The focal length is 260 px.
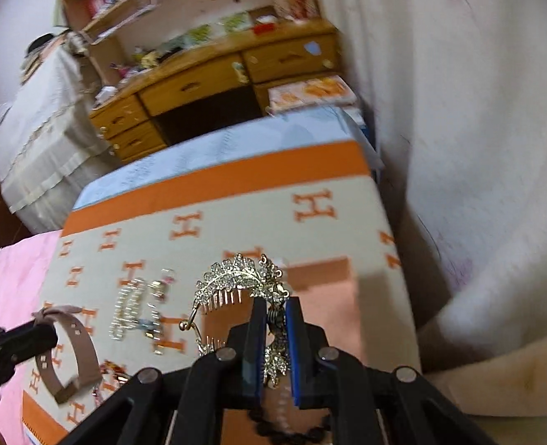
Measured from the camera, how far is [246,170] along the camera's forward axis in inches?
14.61

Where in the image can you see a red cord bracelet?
(110, 371)

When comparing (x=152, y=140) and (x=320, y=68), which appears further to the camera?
(x=152, y=140)

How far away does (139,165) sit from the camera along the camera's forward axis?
0.51 m

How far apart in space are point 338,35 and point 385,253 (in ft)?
2.78

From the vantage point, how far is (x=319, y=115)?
0.42 metres

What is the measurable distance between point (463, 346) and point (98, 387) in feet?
1.47

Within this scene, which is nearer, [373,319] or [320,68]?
[373,319]

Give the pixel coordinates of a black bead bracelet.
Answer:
(295, 436)

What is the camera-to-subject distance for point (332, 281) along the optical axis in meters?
0.22

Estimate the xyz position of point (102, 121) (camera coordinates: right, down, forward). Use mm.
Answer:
(-850, -518, 982)

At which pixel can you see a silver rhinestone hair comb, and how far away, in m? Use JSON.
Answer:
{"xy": [239, 274], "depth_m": 0.127}

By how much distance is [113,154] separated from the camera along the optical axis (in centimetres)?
120.2

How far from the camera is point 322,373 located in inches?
2.73

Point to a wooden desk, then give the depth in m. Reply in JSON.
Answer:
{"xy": [212, 77], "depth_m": 0.859}

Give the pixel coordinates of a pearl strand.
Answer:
[127,309]

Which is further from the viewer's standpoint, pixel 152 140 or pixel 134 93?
pixel 152 140

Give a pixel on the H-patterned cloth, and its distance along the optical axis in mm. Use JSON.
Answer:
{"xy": [233, 218], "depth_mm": 320}

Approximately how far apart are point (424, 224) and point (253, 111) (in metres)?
0.90

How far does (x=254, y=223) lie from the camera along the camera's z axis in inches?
11.96

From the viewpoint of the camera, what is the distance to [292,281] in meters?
0.22

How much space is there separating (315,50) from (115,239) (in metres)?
0.86

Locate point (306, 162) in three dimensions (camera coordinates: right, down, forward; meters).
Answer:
(0.046, -0.084, 0.347)
